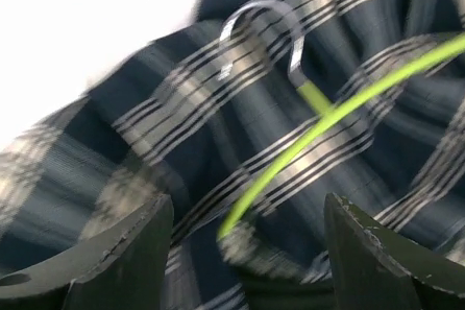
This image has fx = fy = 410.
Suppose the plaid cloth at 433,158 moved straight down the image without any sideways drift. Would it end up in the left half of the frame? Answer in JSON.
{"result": "no"}

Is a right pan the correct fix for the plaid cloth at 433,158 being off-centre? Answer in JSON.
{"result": "yes"}

